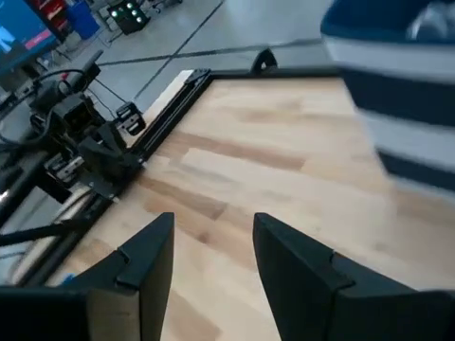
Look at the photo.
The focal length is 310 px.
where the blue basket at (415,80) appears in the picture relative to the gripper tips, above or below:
above
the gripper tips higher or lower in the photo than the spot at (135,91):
lower
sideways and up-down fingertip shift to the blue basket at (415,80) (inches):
right by 7, then up by 2
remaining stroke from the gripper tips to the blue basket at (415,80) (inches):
6
